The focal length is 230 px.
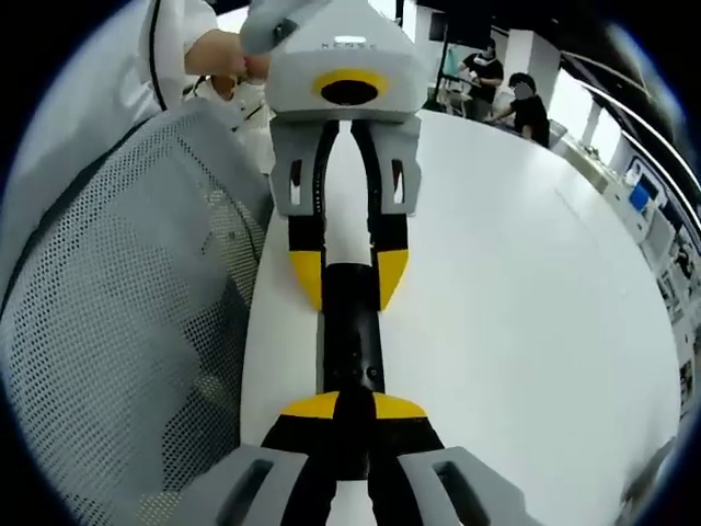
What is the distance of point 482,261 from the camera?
0.205m

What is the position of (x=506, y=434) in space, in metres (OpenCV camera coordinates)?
(0.114, 0.113, 0.113)

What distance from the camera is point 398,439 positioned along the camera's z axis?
2.51 inches

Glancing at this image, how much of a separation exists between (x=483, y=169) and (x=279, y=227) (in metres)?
0.364

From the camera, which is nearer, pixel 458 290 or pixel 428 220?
pixel 458 290

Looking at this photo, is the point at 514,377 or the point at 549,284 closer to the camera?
the point at 514,377

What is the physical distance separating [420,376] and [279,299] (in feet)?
0.392

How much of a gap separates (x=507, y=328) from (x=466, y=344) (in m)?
0.048

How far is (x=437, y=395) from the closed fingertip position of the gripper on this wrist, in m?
0.053

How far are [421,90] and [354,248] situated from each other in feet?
0.486

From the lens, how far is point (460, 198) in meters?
0.266

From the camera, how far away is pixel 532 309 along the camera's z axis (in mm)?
173

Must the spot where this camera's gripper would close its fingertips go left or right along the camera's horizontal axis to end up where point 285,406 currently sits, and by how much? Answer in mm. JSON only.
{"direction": "left", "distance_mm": 55}

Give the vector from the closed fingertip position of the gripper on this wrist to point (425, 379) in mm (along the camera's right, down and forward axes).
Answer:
(39, 12, 15)

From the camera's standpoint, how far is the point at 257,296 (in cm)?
17.7

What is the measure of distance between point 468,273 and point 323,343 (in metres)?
0.143

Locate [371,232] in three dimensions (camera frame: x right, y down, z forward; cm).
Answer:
(1.3, -3.1, 14.6)

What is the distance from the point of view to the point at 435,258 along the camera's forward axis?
0.670ft

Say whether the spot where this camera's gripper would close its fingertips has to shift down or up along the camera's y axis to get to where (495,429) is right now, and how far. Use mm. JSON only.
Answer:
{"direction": "down", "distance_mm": 52}

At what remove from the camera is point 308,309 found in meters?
0.172

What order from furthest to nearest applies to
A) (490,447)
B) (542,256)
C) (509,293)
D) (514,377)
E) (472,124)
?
(472,124) > (542,256) > (509,293) > (514,377) > (490,447)

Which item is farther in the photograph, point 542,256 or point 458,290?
point 542,256

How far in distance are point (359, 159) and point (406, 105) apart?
25.0 centimetres

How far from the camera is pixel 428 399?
0.135m

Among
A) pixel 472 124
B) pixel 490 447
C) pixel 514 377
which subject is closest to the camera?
pixel 490 447

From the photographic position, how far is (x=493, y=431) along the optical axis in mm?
116

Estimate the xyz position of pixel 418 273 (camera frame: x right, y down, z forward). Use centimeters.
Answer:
(5.8, -0.7, 19.3)
